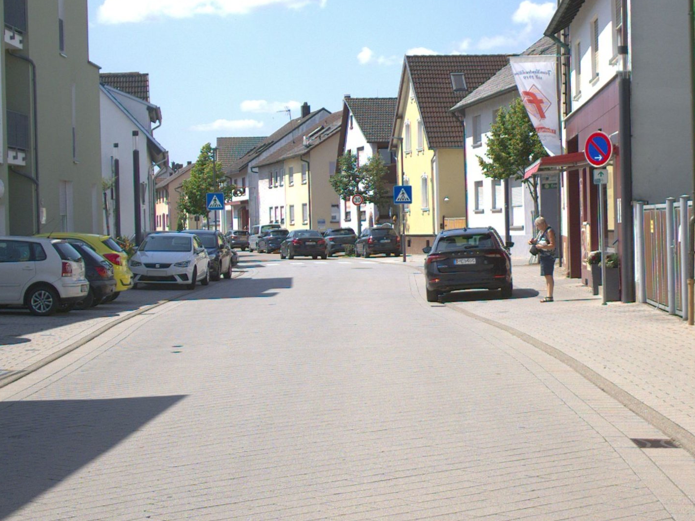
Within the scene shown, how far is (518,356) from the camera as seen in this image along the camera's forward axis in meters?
20.0

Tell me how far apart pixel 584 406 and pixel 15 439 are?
4883 mm

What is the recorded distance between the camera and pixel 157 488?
10116 mm

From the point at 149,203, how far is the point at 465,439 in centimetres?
5418

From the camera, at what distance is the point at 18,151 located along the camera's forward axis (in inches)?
1615

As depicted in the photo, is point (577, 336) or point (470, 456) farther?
point (577, 336)

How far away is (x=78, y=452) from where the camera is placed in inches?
473

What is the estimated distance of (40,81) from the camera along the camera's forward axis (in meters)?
44.1

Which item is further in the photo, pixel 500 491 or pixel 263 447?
pixel 263 447

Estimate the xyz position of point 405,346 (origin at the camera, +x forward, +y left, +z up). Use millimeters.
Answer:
(21538, -754, -1100)

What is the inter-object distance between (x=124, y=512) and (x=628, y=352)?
36.6 ft

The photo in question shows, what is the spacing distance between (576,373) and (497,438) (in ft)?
18.0

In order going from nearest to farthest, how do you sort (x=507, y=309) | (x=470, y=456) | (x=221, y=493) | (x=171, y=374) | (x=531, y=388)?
(x=221, y=493) < (x=470, y=456) < (x=531, y=388) < (x=171, y=374) < (x=507, y=309)

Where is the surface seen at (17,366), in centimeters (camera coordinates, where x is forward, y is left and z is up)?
(1998, 393, -126)

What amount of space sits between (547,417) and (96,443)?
3693mm

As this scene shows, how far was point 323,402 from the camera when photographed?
14934 millimetres

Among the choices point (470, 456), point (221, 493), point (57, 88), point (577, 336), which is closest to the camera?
point (221, 493)

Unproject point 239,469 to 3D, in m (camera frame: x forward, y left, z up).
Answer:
(10.87, 0.70, -1.35)

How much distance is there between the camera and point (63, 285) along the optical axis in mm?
30906

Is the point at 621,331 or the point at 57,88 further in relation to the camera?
the point at 57,88

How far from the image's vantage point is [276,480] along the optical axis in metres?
10.3

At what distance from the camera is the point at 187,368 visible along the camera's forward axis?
62.2ft

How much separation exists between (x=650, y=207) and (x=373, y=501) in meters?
20.1
